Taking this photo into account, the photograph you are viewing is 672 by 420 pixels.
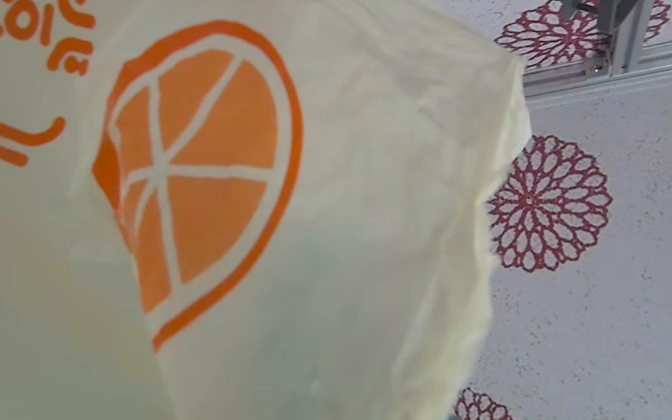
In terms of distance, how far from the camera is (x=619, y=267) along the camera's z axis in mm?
754

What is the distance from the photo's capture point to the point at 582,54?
77.7 centimetres

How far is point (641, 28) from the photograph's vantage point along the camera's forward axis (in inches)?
26.35

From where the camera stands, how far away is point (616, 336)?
2.413 feet

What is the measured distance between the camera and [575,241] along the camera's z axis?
77.9cm

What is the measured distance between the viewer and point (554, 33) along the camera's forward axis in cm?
72.5

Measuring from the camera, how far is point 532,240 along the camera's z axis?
80.3 cm

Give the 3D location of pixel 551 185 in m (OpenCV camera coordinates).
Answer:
(0.326, -0.036, 0.809)

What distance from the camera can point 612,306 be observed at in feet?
2.447

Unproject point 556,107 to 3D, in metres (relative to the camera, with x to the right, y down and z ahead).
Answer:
(0.344, -0.154, 0.831)

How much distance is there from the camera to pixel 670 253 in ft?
2.415

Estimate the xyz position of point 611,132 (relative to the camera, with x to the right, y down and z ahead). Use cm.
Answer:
(40.5, -11.0, 79.5)
